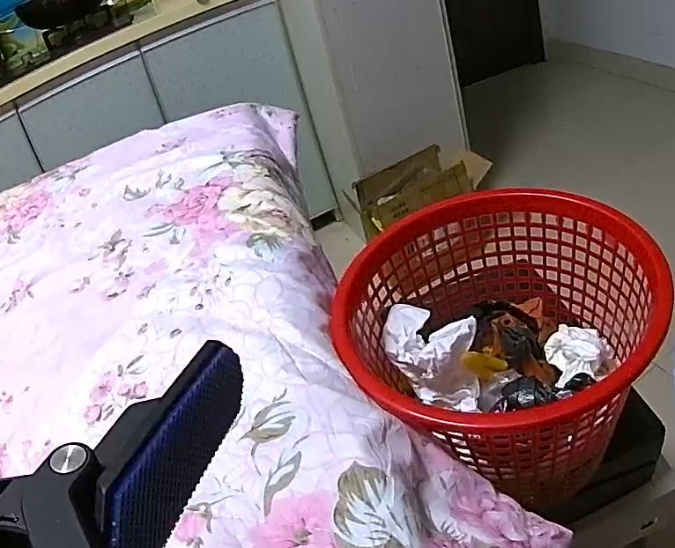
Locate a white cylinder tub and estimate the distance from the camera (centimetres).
I don't see any white cylinder tub in this image.
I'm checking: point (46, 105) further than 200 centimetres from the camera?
no
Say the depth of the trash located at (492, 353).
37.3 centimetres
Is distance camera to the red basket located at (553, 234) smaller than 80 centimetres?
yes
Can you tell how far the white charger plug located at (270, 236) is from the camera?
I don't see any white charger plug in this image.
